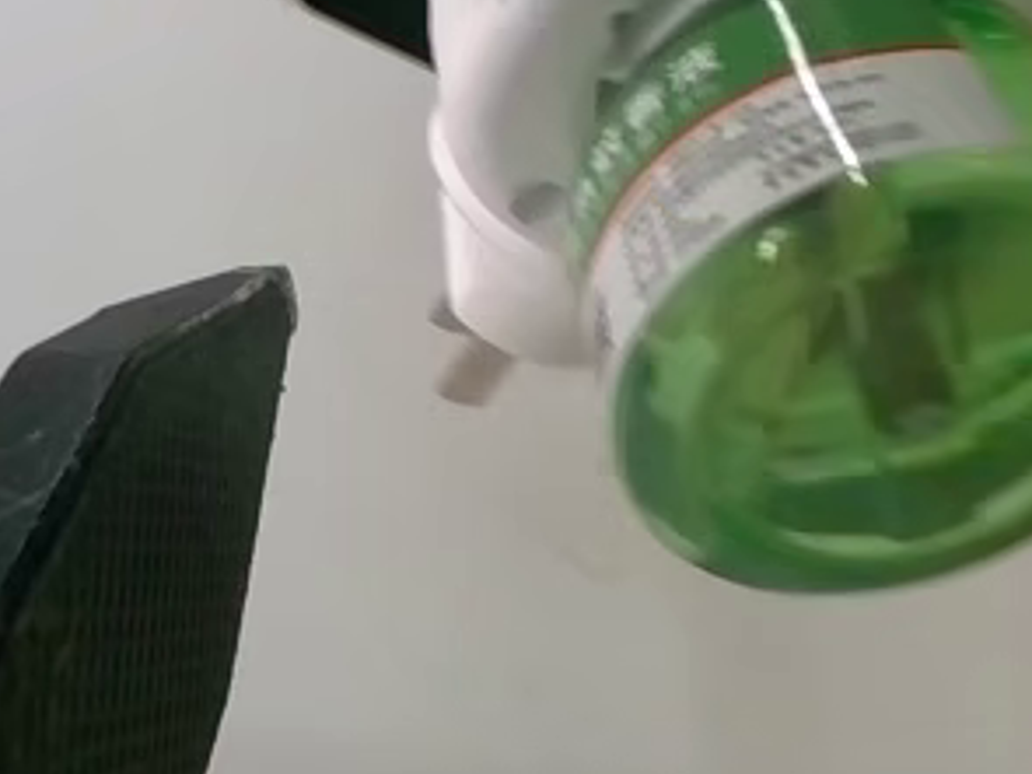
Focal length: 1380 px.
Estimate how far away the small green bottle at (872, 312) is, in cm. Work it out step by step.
Real size: about 4.6 cm
Endpoints: (686, 32), (1022, 537)
Size in the image = sqrt((1022 - 686)^2 + (537 - 32)^2) = 607 px
Distance = focal length * real size / size in the image = 1380 * 4.6 / 607 = 10.5 cm
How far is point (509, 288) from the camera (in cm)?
12.8
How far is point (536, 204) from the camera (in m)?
0.118
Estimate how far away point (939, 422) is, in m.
0.102
